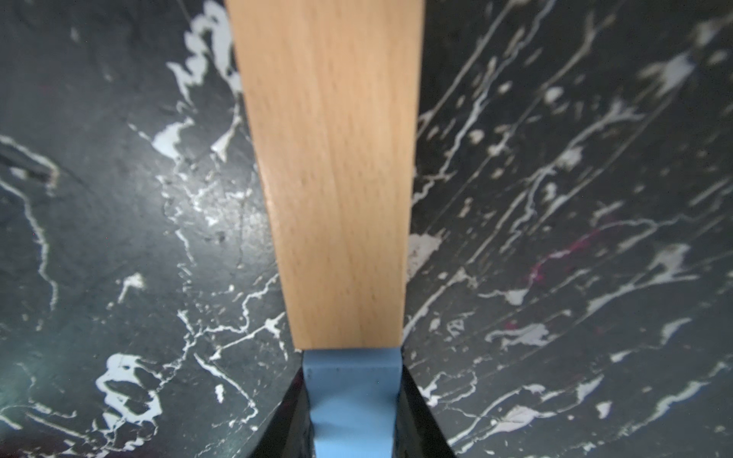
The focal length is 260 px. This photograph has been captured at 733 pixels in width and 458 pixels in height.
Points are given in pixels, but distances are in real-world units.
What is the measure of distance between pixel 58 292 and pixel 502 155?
0.13m

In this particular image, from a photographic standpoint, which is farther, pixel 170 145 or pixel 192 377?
pixel 192 377

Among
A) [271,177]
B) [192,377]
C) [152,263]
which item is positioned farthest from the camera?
[192,377]

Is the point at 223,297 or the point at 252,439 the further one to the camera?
the point at 252,439

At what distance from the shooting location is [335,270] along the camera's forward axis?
0.06 metres

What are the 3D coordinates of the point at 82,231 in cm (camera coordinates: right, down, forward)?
(-7.5, 0.0, 7.0)

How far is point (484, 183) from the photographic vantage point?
6.4 cm

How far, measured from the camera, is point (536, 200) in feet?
0.22

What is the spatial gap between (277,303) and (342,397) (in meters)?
0.03

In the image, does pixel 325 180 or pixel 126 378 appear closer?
pixel 325 180

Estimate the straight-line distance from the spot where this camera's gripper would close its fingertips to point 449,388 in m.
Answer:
0.04

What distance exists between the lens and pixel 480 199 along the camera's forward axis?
0.07 meters

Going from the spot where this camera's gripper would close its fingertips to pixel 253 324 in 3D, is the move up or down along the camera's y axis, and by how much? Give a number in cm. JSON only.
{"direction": "up", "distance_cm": 2.2}

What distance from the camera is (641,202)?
66 mm

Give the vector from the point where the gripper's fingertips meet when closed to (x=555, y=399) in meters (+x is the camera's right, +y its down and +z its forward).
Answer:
(0.080, 0.012, 0.009)

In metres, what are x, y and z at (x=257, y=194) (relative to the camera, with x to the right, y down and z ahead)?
(-0.025, -0.009, 0.065)

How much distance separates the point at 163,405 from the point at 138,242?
0.249 feet

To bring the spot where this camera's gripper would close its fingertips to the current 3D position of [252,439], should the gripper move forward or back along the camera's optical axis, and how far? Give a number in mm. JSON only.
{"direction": "forward", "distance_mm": 22}

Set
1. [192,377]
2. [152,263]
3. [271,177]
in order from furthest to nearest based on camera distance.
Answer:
1. [192,377]
2. [152,263]
3. [271,177]

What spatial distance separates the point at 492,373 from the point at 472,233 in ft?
0.19

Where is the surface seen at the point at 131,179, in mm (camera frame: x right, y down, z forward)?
(-56, -12, 64)

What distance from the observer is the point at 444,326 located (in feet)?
0.28

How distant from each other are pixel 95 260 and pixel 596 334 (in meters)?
0.16

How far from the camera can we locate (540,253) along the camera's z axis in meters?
0.07

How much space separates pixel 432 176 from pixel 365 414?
0.07 metres

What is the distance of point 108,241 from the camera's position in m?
0.07

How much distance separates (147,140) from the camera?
0.06 m
